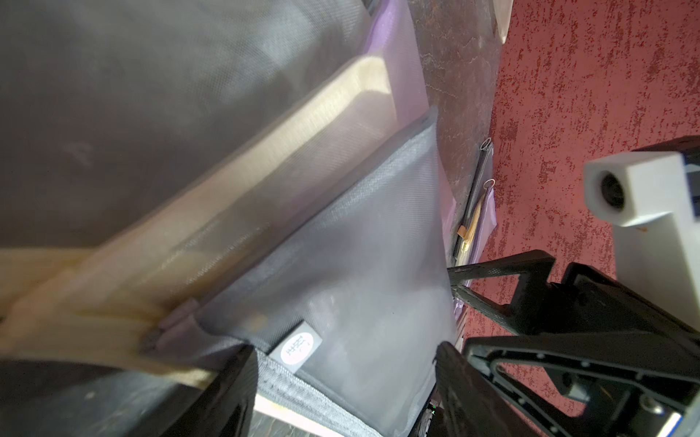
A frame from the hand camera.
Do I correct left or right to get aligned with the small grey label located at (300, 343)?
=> left
